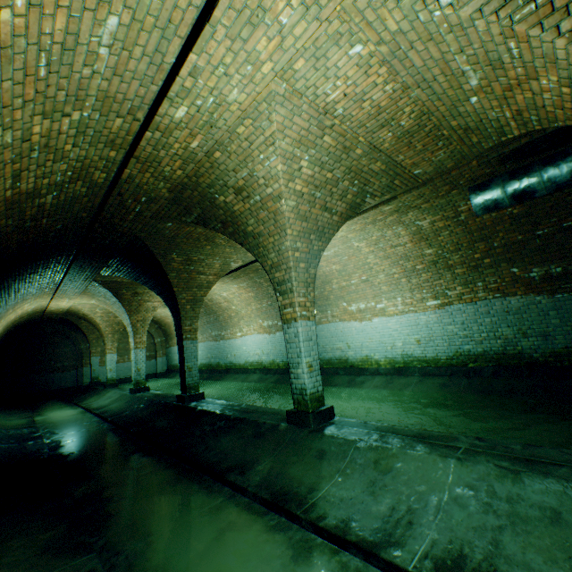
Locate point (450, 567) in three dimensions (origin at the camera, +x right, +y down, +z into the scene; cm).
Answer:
(127, 218, 221)

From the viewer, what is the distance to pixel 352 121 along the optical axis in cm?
399

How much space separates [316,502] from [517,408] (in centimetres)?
489

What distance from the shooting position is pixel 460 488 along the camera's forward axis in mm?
2895

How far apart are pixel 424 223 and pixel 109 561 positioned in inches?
331

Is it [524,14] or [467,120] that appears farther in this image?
[467,120]

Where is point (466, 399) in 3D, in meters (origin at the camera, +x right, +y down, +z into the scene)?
(4.15, 2.61, 6.56)

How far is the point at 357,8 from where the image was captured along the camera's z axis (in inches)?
101

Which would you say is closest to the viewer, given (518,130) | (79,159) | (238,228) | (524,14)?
(524,14)

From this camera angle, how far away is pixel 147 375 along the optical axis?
21594 mm

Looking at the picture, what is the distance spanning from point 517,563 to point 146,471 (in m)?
5.29

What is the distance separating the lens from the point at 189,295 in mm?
8930

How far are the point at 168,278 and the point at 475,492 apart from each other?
7954 millimetres

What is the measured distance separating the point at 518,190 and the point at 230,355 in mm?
14259

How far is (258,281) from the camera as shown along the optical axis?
12.5m

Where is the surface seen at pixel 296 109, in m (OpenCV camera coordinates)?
(0.13, -2.22, 3.60)

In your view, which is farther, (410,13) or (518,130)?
(518,130)

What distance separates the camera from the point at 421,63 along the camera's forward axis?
10.3ft

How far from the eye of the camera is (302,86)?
3.32 meters

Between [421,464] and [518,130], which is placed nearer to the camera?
[421,464]

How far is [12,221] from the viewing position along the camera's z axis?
14.2 ft

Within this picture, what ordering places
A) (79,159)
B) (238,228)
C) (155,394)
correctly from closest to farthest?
(79,159) < (238,228) < (155,394)

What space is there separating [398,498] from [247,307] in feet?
38.8
